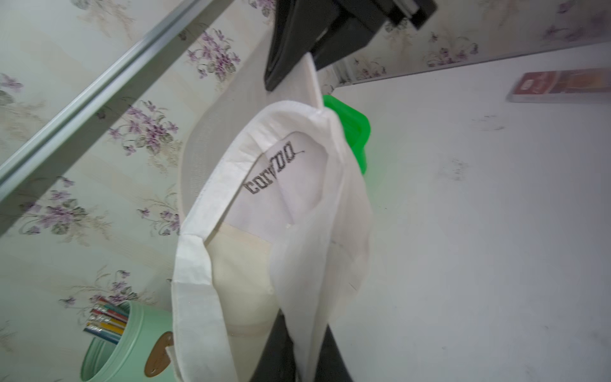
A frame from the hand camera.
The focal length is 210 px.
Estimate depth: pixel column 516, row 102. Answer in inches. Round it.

14

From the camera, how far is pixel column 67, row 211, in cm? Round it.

42

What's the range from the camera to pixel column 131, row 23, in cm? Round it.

42

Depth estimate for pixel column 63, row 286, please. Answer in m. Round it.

0.43

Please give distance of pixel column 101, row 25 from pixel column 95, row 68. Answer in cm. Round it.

8

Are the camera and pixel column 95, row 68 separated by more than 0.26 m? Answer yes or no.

yes

